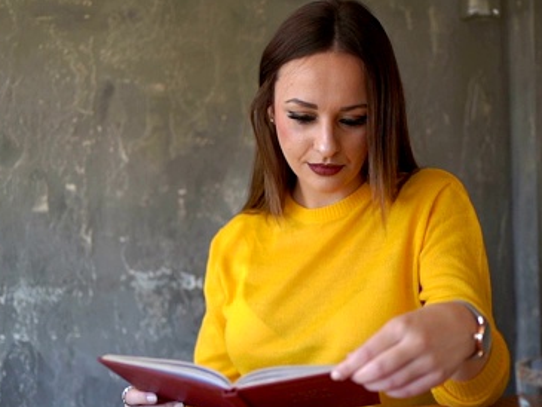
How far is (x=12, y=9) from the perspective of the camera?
2.63 metres

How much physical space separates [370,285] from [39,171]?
1280mm

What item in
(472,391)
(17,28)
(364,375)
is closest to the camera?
(364,375)

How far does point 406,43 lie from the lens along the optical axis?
294 cm

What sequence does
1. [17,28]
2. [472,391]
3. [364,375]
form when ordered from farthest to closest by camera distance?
[17,28]
[472,391]
[364,375]

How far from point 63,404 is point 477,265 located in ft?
4.87

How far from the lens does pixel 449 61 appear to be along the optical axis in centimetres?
298

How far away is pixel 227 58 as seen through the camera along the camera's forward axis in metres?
2.80

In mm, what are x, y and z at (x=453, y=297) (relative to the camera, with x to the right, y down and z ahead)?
(281, 145, 1496)

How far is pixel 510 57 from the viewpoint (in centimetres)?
302

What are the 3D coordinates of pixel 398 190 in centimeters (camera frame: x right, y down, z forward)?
(23, -2, 178)

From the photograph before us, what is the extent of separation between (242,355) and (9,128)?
1196mm

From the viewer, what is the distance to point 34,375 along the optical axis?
2.67m

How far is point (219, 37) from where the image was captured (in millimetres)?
2791

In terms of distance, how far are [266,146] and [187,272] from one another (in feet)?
3.18

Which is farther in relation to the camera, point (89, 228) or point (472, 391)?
point (89, 228)

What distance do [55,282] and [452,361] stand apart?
167cm

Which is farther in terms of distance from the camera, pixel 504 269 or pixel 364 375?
pixel 504 269

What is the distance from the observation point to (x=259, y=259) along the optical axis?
6.03 feet

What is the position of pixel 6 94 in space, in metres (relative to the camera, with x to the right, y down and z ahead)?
(-0.71, -0.29, 2.63)

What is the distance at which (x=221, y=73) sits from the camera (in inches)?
110

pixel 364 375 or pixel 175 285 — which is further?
pixel 175 285

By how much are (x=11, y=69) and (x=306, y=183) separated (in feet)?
3.73
